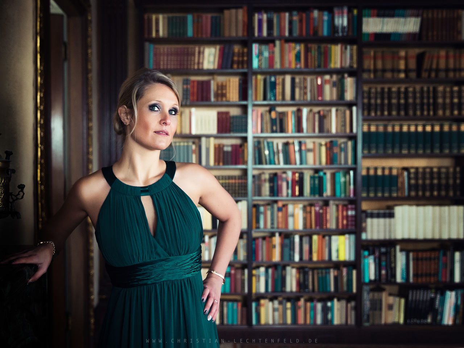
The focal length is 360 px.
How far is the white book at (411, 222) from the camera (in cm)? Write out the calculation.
Edges: (412, 205), (412, 238)
Real size ≈ 28.3 cm
Apparent size = 238 - 205 = 33 px
Distance = focal length · real size / apparent size = 360 · 28.3 / 33 = 308.7 cm
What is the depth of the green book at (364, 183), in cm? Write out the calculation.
Edges: (365, 167), (364, 196)
Real size ≈ 25.4 cm
Apparent size = √((365 - 364)² + (196 - 167)²) = 29 px
Distance = focal length · real size / apparent size = 360 · 25.4 / 29 = 315.3 cm
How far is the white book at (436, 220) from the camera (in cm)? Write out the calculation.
Edges: (436, 205), (436, 238)
Real size ≈ 28.1 cm
Apparent size = 238 - 205 = 33 px
Distance = focal length · real size / apparent size = 360 · 28.1 / 33 = 306.5 cm
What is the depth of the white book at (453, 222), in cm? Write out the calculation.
Edges: (453, 205), (453, 238)
Real size ≈ 28.4 cm
Apparent size = 238 - 205 = 33 px
Distance = focal length · real size / apparent size = 360 · 28.4 / 33 = 309.8 cm
